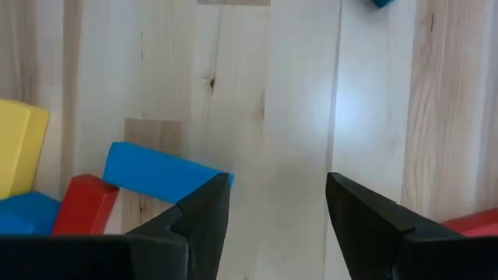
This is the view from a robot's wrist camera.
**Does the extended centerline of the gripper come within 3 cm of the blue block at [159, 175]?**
No.

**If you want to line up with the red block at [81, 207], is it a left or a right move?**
left

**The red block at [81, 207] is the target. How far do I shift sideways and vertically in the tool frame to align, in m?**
left: 0.113, then down: 0.034

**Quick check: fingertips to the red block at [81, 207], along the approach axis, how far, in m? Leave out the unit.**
0.031

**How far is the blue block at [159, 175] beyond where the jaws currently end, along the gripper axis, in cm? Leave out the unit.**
3.5

